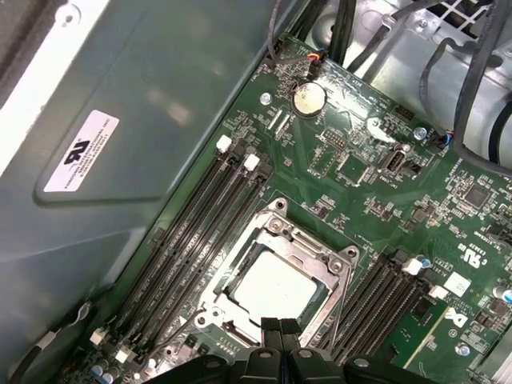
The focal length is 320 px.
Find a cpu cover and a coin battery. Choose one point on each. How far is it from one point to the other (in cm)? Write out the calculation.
Cpu cover: pixel (308, 244), depth ≈ 20.1 cm
Coin battery: pixel (308, 98), depth ≈ 19.9 cm
Gap across the image ≈ 9.2 cm
Depth gap = 20.1 − 19.9 = 0.2 cm
Total distance = √(gap across the image² + depth gap²) = √(9.2² + 0.2²) = 9.2 cm
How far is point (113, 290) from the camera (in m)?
0.216
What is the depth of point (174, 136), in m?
0.162
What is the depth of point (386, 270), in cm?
20.1
